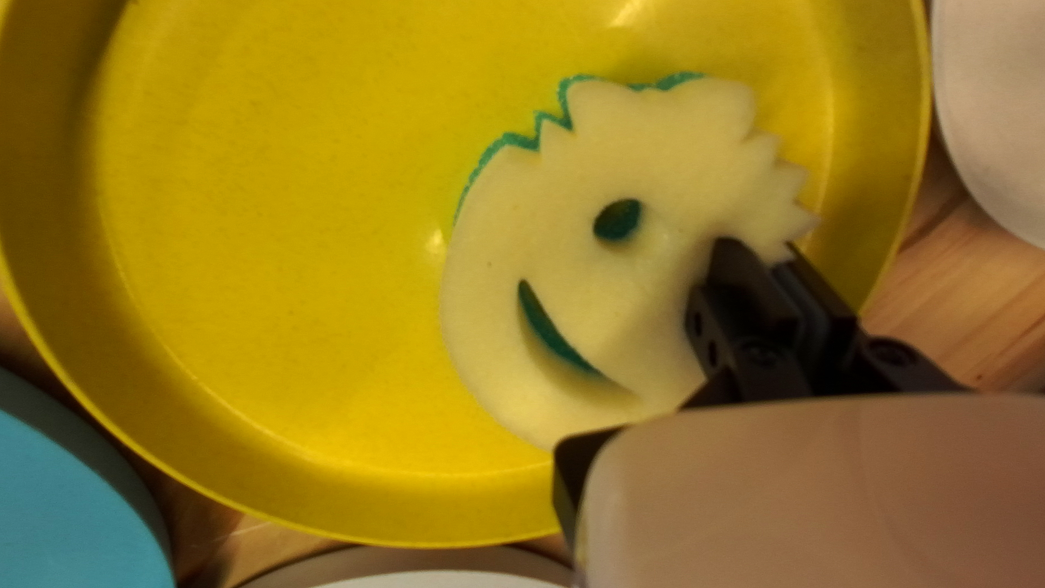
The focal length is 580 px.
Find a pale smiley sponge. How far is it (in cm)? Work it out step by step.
Pixel: (604, 201)
Opposite edges: (491, 414), (724, 80)
Span in the image = √((724 - 491)² + (414 - 80)²) = 407 px
Actual span ≈ 10.4 cm
Distance = focal length · actual span / span in the image = 580 · 10.4 / 407 = 14.8 cm
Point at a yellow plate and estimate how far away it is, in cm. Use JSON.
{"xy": [245, 138], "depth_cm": 15.4}
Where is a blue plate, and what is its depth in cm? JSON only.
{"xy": [81, 523], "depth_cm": 21.9}
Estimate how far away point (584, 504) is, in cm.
7.6
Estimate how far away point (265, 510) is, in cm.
20.2
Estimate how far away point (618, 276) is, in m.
0.148
